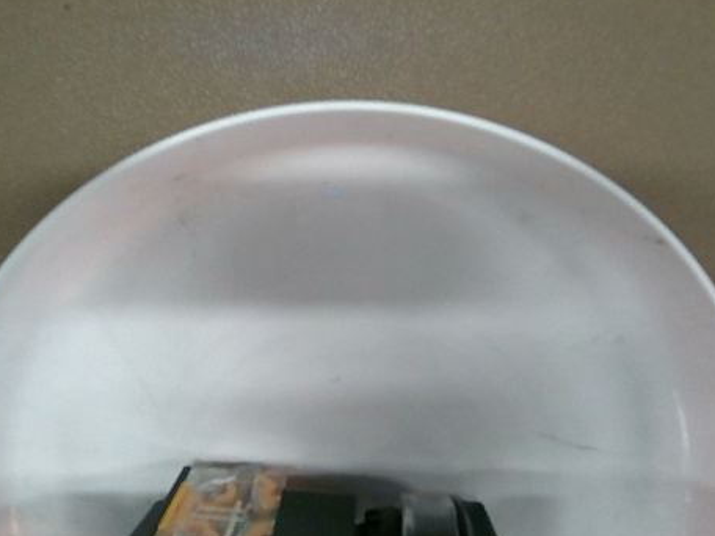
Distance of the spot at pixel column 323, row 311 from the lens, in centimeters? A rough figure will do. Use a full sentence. The spot at pixel column 323, row 311 is at a depth of 14 centimeters.
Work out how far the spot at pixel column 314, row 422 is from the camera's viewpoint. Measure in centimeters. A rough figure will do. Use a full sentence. The spot at pixel column 314, row 422 appears at a camera distance of 14 centimeters.
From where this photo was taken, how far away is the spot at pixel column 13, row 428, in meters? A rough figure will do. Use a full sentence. The spot at pixel column 13, row 428 sits 0.14 meters from the camera.
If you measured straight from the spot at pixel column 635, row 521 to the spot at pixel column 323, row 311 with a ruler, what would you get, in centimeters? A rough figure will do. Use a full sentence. Going straight from the spot at pixel column 635, row 521 to the spot at pixel column 323, row 311 covers 9 centimeters.
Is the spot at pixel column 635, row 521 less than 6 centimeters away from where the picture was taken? No.
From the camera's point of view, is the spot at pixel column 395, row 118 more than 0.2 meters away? No.
